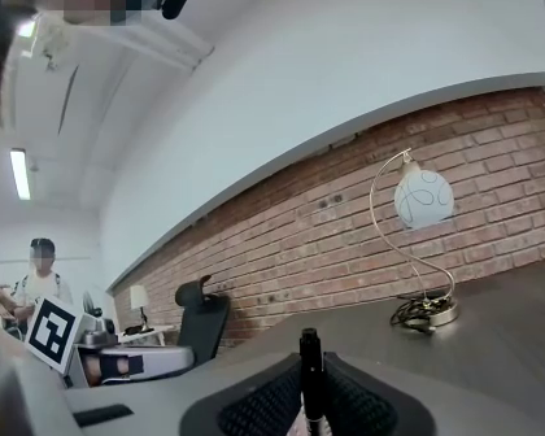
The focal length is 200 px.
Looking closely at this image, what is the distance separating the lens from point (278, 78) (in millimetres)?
928

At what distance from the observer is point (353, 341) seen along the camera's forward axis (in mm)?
343

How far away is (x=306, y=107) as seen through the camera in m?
0.794

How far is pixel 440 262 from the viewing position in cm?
50.8

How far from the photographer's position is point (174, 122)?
1.596 metres

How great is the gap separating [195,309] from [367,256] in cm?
103.8

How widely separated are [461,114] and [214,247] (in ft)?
4.705

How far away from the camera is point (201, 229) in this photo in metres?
1.363

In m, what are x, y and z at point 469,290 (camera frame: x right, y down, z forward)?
(0.560, 0.184, 0.359)

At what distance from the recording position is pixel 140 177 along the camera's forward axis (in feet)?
6.408

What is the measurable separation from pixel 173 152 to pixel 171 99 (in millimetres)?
722

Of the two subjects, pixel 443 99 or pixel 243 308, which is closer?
pixel 443 99

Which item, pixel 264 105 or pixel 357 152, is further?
pixel 264 105

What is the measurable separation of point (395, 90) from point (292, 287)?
912mm

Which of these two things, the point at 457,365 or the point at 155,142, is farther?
the point at 155,142

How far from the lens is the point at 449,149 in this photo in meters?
0.543

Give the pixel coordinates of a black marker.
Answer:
(309, 376)

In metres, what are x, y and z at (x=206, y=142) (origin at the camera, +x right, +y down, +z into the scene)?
(-0.404, -0.466, 1.208)
